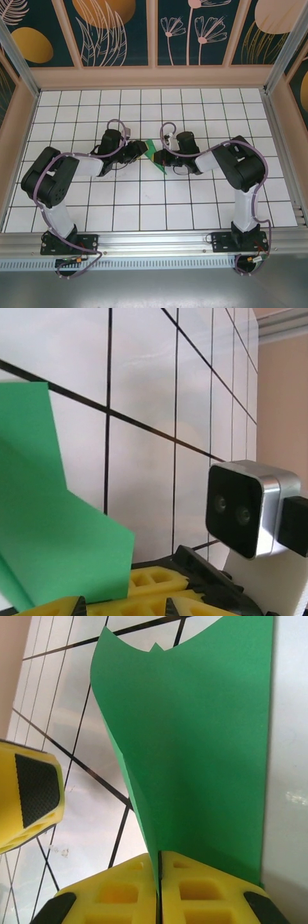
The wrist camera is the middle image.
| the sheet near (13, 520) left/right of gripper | Left |
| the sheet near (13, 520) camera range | 12 cm |
